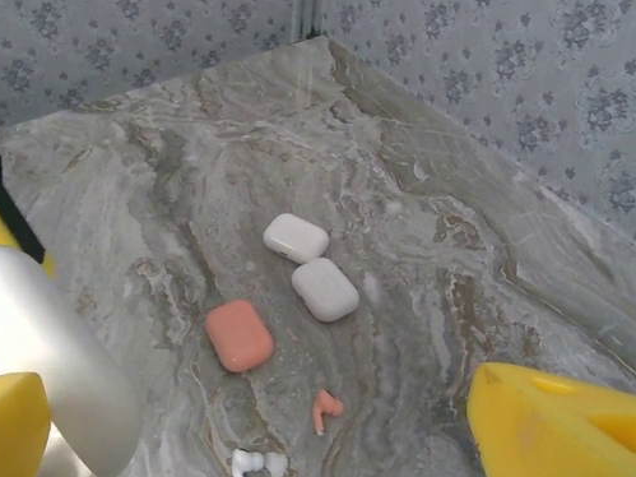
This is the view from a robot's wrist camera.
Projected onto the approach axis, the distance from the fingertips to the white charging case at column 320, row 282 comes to 297 mm.
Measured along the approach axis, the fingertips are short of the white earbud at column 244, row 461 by 163 mm.
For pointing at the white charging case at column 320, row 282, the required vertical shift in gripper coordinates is down.
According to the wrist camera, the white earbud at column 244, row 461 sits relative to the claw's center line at 233 mm down.
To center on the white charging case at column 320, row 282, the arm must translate right.
